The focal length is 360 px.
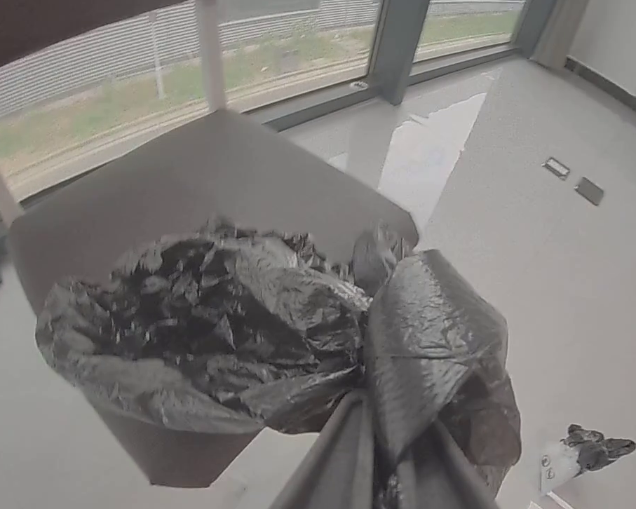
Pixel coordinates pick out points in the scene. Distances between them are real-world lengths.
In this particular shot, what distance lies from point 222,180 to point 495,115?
1487mm

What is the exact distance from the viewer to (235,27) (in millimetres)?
908

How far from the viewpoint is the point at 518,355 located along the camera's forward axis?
792 mm

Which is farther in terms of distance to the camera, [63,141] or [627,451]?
[63,141]

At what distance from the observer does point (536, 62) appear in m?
2.01

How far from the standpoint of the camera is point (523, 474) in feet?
2.07

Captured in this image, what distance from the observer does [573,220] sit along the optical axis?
1091mm

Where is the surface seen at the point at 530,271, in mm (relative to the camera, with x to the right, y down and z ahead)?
(610, 64, 945)

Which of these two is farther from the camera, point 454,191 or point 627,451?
point 454,191

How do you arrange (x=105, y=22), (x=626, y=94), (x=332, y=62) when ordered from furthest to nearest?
(x=626, y=94) > (x=332, y=62) > (x=105, y=22)

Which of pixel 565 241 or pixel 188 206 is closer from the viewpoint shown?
pixel 188 206

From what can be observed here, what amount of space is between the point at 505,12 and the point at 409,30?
45.52 inches

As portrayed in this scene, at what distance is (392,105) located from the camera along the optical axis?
1390mm

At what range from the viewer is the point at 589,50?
1.85 metres

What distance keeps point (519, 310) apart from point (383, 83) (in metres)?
1.02

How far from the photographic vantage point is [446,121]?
136.9 centimetres

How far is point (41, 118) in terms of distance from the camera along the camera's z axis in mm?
733

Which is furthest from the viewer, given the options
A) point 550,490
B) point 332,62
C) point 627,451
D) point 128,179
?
point 332,62

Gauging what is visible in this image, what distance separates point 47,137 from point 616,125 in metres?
2.65

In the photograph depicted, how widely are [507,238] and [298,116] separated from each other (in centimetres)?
81.1

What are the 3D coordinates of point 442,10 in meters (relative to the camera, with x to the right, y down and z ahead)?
(0.541, -1.102, 1.344)

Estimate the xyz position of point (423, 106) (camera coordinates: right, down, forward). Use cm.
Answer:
(44.6, -62.9, 142.1)

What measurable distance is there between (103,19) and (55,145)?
658 millimetres
